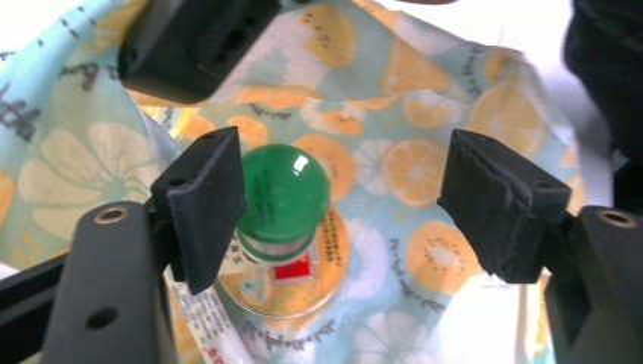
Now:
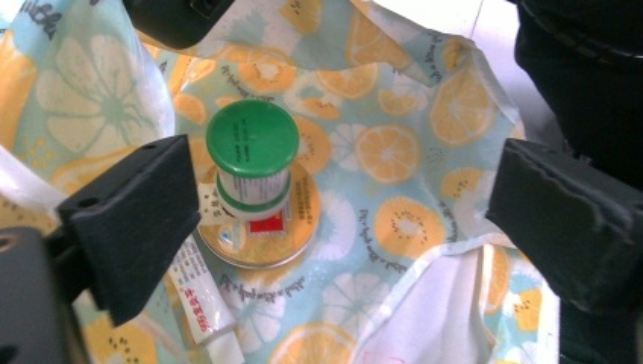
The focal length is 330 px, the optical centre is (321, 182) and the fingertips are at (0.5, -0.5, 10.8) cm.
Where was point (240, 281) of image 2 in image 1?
[265, 327]
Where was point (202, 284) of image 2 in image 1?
[226, 341]
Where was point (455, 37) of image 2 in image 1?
[500, 49]
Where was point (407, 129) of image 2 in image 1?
[437, 143]
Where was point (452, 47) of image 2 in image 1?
[496, 59]
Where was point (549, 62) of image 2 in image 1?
[609, 69]
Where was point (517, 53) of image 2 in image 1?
[568, 57]
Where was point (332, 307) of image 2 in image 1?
[365, 354]
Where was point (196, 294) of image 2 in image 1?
[220, 354]
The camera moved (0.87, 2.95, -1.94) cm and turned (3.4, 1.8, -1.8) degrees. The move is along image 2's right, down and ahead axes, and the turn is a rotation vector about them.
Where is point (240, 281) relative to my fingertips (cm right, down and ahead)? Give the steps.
In image 1: (265, 327)
Lens distortion: small
Corrected for the turn = (265, 327) rotated by (-3.4, -1.8, 1.8) degrees = (247, 350)
Shift in y = 350 - 281 = 69 px
Pixels from centre = 350 - 182 = 168 px
Depth = (focal length · move down - pixels from centre · move ahead) / shift = (330 · 2.95 - 168 · (-1.94)) / 69 = (973.5 - (-325.92)) / 69 = 1299.42 / 69 = 18.8 cm
Right of the camera = (x - centre x) · depth / focal length = (240 - 321) · 18.8 / 330 = -4.6 cm
Down from the camera = (y - centre y) · depth / focal length = (281 - 182) · 18.8 / 330 = 5.6 cm
From the fingertips = (right, down, depth) - fingertips = (-4.6, 5.6, 18.8) - (0.5, -0.5, 10.8) = (-5.1, 6.1, 8.0) cm
Is that point where the fingertips would close? no
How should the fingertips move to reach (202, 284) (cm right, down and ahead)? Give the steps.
In image 1: (226, 341)
Lens distortion: small
Corrected for the turn = (226, 341) rotated by (-3.4, -1.8, 1.8) degrees = (206, 364)
Shift in y = 364 - 284 = 80 px
Pixels from centre = 364 - 182 = 182 px
Depth = (focal length · move down - pixels from centre · move ahead) / shift = (330 · 2.95 - 182 · (-1.94)) / 80 = (973.5 - (-353.08)) / 80 = 1326.58 / 80 = 16.6 cm
Right of the camera = (x - centre x) · depth / focal length = (202 - 321) · 16.6 / 330 = -6.0 cm
Down from the camera = (y - centre y) · depth / focal length = (284 - 182) · 16.6 / 330 = 5.1 cm
From the fingertips = (right, down, depth) - fingertips = (-6.0, 5.1, 16.6) - (0.5, -0.5, 10.8) = (-6.5, 5.6, 5.8) cm
Is that point where the fingertips would close? no
